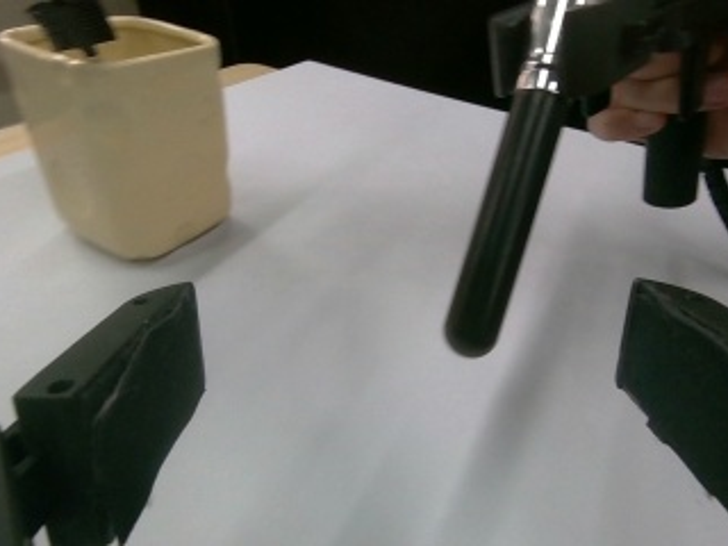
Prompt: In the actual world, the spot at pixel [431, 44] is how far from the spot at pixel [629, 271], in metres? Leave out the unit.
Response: 0.826

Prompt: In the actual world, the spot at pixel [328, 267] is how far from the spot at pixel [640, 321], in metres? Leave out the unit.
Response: 0.213

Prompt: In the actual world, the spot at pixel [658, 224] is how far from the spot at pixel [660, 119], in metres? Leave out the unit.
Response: 0.181

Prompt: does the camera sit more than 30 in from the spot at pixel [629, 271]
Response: No

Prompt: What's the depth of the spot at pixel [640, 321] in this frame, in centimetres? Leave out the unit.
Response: 9.1

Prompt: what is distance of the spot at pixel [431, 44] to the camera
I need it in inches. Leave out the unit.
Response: 39.4

